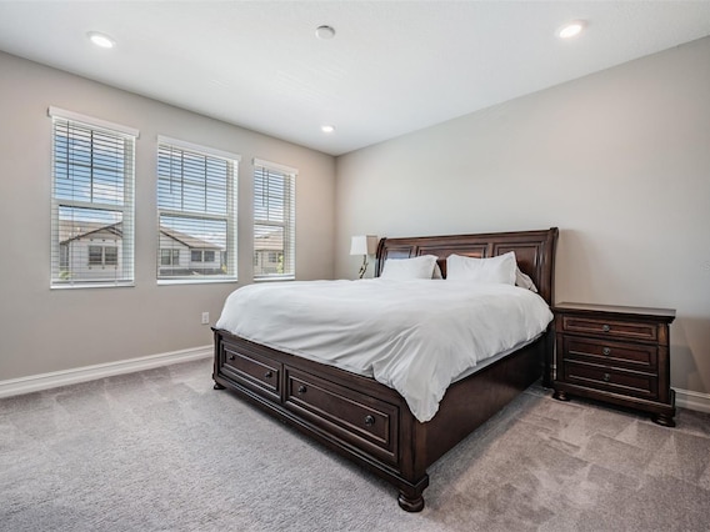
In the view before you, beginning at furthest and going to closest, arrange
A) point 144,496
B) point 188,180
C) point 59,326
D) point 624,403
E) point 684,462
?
point 188,180 → point 59,326 → point 624,403 → point 684,462 → point 144,496

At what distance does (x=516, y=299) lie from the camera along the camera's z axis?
8.23ft

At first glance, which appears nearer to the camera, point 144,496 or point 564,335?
point 144,496

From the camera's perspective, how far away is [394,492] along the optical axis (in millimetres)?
1635

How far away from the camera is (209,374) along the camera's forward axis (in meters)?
3.30

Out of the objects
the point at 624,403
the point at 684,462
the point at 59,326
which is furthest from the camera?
the point at 59,326

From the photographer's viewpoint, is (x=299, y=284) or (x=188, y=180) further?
(x=188, y=180)

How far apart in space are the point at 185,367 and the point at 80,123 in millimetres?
2467

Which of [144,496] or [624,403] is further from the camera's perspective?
[624,403]

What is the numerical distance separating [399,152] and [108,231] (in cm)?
341

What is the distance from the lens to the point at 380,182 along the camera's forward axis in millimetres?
4808

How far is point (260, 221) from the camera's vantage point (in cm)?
448

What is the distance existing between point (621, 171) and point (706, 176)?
507 mm

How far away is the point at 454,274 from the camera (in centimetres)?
351

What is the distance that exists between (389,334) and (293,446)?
0.96 metres

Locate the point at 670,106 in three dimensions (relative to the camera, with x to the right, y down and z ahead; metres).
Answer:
(2.42, -1.23, 2.73)

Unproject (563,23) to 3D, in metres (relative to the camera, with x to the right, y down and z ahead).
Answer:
(1.43, -1.68, 2.43)

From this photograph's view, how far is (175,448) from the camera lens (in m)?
1.98

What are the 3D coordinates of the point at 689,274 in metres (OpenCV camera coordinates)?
(2.48, 0.06, 2.64)

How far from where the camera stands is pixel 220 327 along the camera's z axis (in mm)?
2843

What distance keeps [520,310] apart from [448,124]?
8.32ft

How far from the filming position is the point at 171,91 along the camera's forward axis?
3.38m

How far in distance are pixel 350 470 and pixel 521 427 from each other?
1.20m
